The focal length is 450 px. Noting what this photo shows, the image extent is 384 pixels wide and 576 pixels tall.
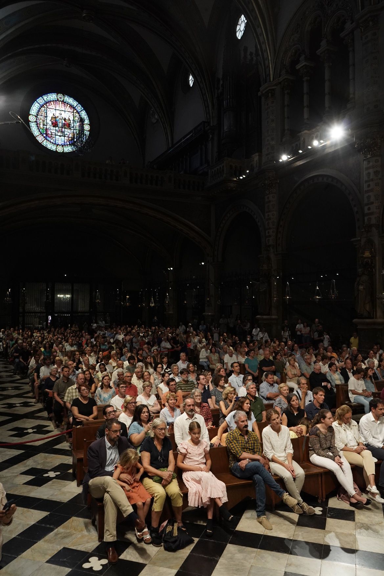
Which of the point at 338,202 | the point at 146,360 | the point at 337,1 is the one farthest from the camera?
the point at 338,202

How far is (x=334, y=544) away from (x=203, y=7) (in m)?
22.7

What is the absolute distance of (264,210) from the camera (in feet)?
60.0

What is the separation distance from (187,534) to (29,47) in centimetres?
2638

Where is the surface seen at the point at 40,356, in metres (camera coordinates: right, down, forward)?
(-4.15, 1.87, 12.35)

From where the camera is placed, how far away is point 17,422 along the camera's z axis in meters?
8.91

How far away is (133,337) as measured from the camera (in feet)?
56.0

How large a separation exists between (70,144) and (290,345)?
2144cm

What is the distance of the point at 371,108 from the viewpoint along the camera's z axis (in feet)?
43.2

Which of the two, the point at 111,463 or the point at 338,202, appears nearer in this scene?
the point at 111,463

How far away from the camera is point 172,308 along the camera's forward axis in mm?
26172

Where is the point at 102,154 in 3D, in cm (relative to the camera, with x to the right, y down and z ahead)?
(-587, -876, 2945)

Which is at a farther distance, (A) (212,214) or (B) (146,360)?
(A) (212,214)

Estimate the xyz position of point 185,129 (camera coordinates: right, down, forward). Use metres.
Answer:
(-0.37, -8.81, 25.05)

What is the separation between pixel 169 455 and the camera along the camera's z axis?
16.4 ft

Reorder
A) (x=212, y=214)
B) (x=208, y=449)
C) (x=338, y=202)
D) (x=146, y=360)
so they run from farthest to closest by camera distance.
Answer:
(x=212, y=214)
(x=338, y=202)
(x=146, y=360)
(x=208, y=449)

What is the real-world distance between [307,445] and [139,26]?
949 inches

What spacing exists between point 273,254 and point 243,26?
10610mm

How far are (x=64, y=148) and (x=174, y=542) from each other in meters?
27.5

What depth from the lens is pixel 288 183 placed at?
17250mm

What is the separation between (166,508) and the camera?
474 centimetres

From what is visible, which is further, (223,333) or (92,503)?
(223,333)

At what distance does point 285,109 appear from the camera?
57.8ft
